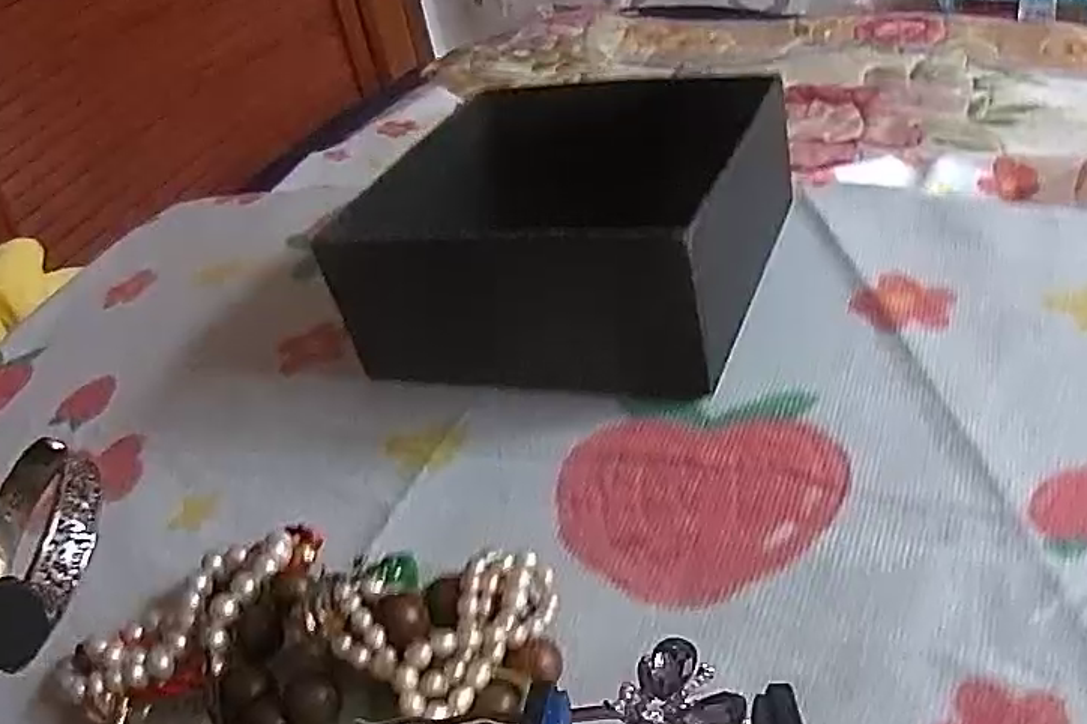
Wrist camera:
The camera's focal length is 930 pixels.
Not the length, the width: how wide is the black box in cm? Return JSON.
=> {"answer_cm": 15.1}
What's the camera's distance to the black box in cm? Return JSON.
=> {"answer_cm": 24.9}
